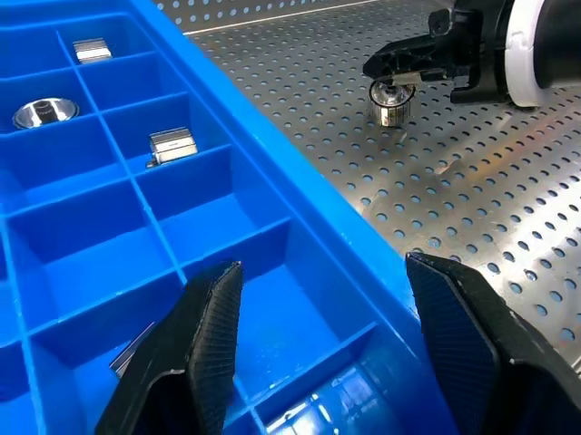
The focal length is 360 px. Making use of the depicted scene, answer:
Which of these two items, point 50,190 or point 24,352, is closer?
point 24,352

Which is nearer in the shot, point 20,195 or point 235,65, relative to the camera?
point 20,195

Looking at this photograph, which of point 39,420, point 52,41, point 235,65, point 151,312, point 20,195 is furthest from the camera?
point 235,65

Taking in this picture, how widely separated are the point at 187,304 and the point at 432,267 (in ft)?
0.196

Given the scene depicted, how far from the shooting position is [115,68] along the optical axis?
0.749 ft

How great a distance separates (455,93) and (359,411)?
0.194 meters

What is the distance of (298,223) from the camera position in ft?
0.487

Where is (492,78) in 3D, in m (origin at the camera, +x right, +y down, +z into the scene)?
(0.110, -0.079, 0.193)

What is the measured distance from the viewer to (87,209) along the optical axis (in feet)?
0.526

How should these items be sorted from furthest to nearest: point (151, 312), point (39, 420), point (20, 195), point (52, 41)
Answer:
point (52, 41) → point (20, 195) → point (151, 312) → point (39, 420)

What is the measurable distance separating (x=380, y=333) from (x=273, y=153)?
8.3 cm

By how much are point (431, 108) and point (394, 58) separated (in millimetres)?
85

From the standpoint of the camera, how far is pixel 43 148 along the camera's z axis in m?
0.184

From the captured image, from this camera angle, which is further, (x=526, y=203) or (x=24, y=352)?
(x=526, y=203)

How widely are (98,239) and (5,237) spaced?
4.5cm

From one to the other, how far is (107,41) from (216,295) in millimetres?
265

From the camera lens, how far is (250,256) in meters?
0.155

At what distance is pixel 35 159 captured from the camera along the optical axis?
18.6cm

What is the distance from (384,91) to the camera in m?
0.279

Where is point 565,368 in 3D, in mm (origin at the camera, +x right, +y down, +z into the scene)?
(46, 25, 60)

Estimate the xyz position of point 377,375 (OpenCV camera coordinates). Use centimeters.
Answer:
(3.3, 6.1, 14.0)

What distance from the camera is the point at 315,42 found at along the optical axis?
368 millimetres

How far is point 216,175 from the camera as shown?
191mm
